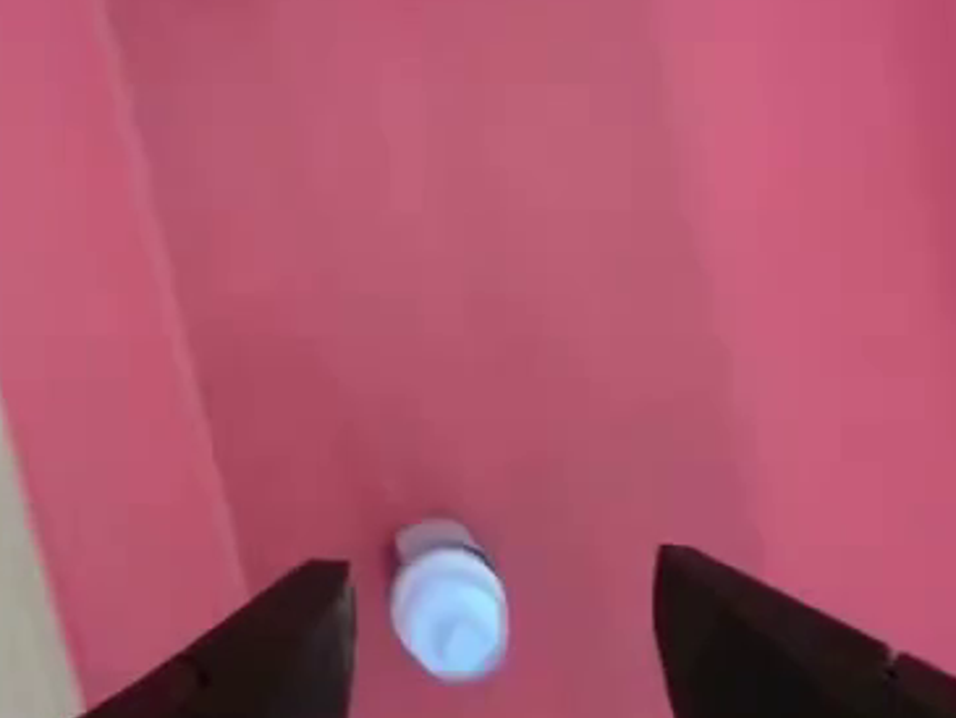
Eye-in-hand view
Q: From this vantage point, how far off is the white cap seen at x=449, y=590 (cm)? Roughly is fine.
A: approx. 12 cm
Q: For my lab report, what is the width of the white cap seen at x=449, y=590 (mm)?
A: approx. 17 mm
